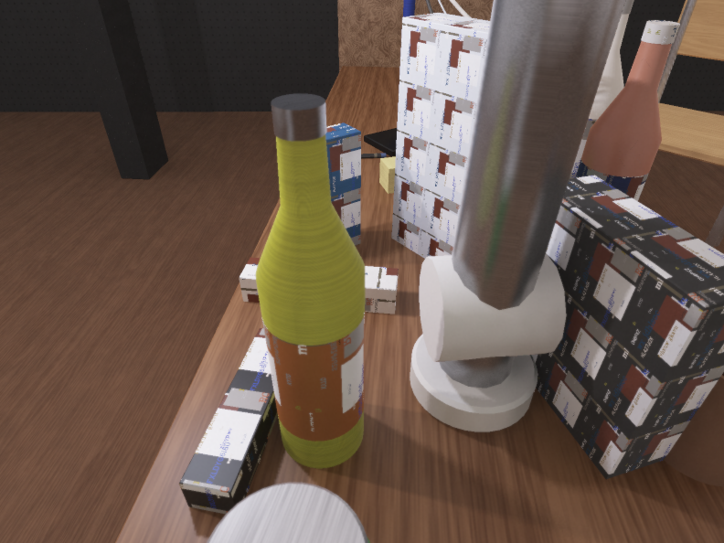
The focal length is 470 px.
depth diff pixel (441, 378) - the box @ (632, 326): 0.101 m
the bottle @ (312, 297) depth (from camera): 0.298 m
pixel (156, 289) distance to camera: 1.593 m
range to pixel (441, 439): 0.433 m
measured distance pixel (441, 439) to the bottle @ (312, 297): 0.219 m
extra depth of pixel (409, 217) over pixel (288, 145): 0.395 m
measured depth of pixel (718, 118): 1.632 m
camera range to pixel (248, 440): 0.389 m
